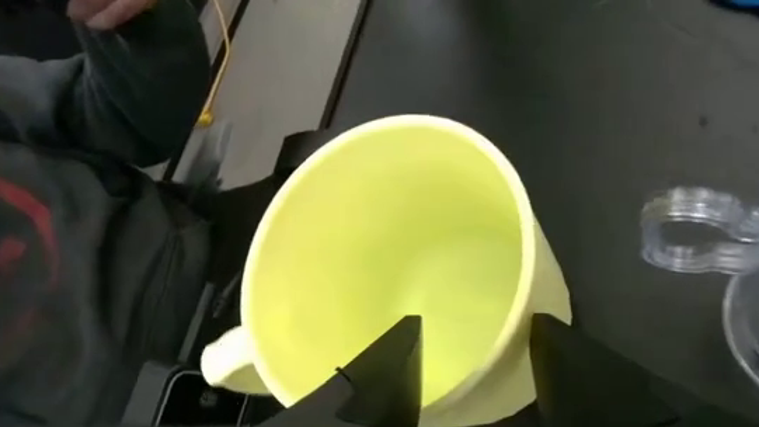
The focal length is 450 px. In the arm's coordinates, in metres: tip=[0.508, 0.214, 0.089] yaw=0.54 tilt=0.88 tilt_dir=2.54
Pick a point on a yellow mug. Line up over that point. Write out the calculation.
Yellow mug: pixel (399, 233)
Going straight down, the gripper lands at: (554, 377)
Gap right in the image ≈ -0.033 m
Gap up in the image ≈ 0.041 m
Image right, in the arm's axes = (cos(yaw), sin(yaw)) = (cos(0.54), sin(0.54)) = (0.858, 0.514)
Image up, in the arm's axes = (-sin(yaw), cos(yaw)) = (-0.514, 0.858)
Move = gap right × image right + gap up × image up = -0.033 × (0.858, 0.514) + 0.041 × (-0.514, 0.858) = (-0.049, 0.018) m
Target = tip + move = (0.508, 0.214) + (-0.049, 0.018) = (0.459, 0.232) m
Distance to move = √((-0.049)² + 0.018²) = 0.052 m
Lined up before the move (within 0.02 m)? 0.052 ≥ 0.02, so no
